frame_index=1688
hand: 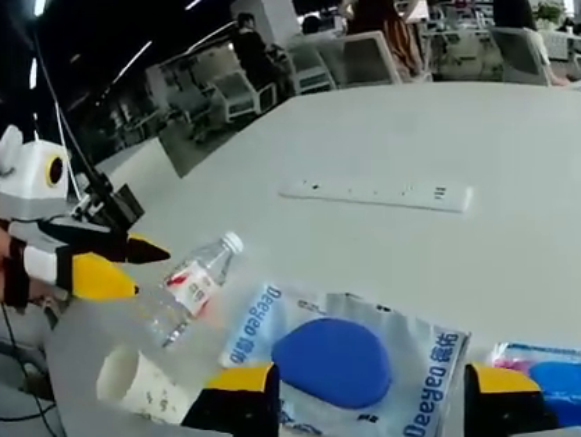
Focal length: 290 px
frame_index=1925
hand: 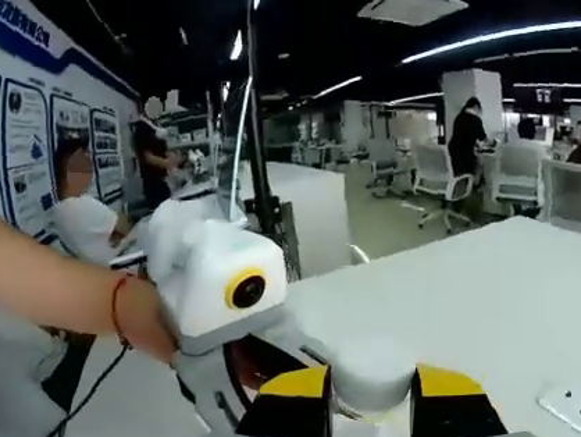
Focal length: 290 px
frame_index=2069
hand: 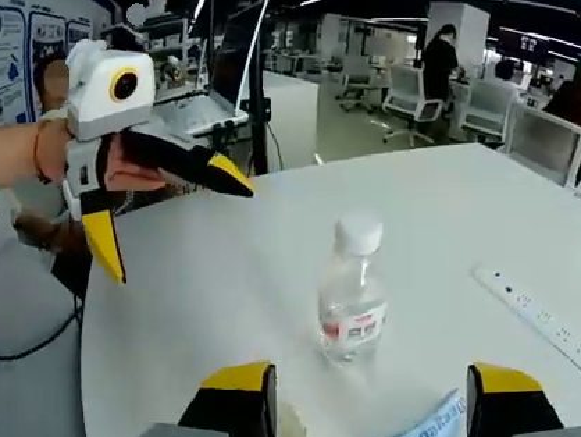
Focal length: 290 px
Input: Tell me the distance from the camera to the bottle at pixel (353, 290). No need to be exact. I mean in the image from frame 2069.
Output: 0.21 m
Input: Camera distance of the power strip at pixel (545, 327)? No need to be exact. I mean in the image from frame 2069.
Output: 0.26 m
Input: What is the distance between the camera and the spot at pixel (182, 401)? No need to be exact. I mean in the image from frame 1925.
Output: 0.30 m
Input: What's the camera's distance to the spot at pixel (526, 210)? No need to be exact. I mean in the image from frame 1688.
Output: 0.26 m
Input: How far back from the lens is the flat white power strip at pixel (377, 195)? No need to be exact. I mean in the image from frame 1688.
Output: 0.39 m
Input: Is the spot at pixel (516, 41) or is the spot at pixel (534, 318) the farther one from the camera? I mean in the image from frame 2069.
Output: The spot at pixel (516, 41)
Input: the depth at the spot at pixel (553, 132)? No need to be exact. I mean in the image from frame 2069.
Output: 0.94 m
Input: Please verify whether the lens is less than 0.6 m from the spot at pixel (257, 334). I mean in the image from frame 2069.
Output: Yes
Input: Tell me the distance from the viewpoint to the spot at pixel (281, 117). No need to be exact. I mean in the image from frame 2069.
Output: 1.96 m
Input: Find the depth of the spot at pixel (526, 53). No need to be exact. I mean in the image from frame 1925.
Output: 3.37 m
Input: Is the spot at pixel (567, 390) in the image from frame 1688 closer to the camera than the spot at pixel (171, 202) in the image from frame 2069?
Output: Yes
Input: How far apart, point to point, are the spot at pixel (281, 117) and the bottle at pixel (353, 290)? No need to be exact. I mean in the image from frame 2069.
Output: 1.91 m
